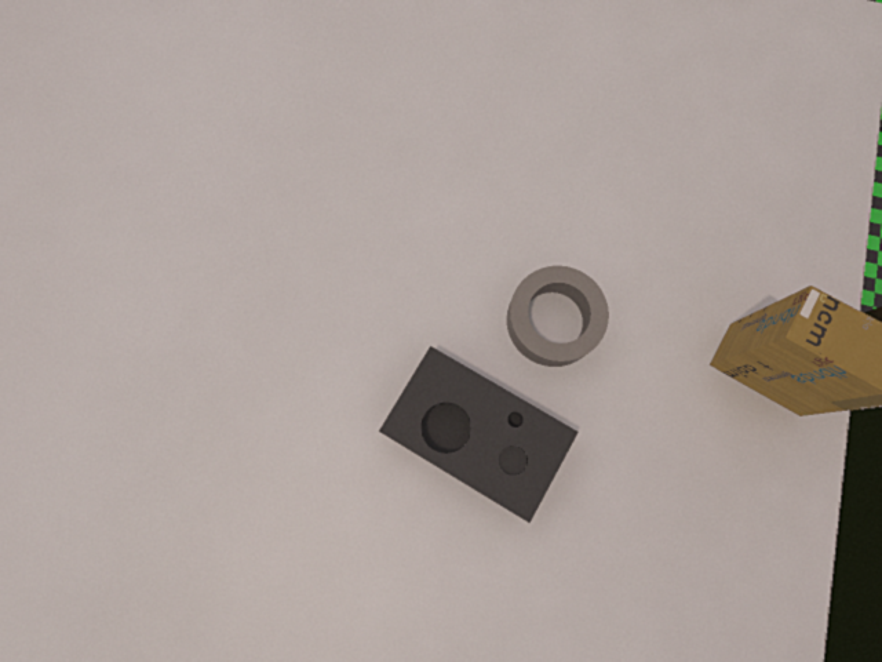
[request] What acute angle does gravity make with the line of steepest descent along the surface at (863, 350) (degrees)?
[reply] 90
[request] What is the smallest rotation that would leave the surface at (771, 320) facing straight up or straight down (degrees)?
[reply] 90
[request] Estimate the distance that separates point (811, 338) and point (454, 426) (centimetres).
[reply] 16.3
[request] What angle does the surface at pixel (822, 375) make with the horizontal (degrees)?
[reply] 90
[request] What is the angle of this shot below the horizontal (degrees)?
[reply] 78
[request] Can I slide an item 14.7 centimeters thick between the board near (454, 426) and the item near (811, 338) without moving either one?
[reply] No
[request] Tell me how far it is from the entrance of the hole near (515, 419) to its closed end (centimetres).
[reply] 1.1
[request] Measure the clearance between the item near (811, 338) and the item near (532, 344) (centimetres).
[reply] 6.0
